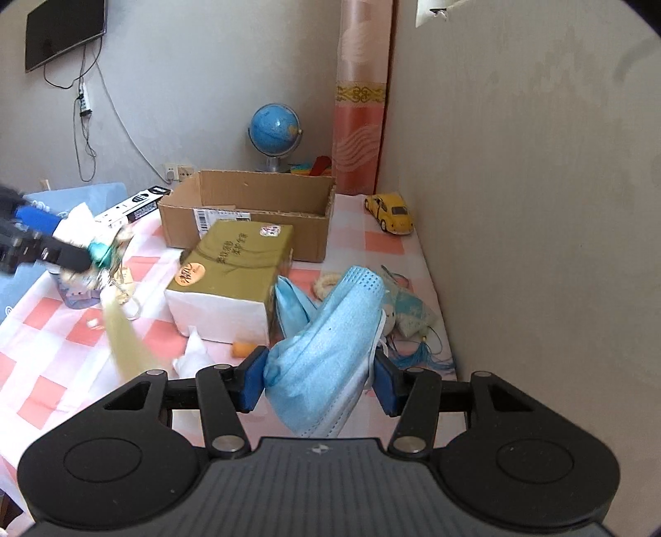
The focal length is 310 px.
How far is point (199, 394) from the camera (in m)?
0.08
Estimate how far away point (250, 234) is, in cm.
31.9
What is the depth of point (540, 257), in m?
0.17
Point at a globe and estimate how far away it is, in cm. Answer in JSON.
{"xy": [274, 131], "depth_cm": 105.1}
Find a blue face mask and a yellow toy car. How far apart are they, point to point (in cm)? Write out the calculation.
Blue face mask: pixel (330, 350), depth ~ 12.4 cm
Yellow toy car: pixel (390, 212), depth ~ 45.3 cm
Difference in the image plane ~ 16.8 cm
Depth difference = 45.3 - 12.4 = 32.9 cm
Distance = sqrt(difference in the image plane**2 + depth difference**2) = sqrt(16.8**2 + 32.9**2) = 36.9 cm
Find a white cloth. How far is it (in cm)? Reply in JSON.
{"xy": [194, 355], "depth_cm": 26.1}
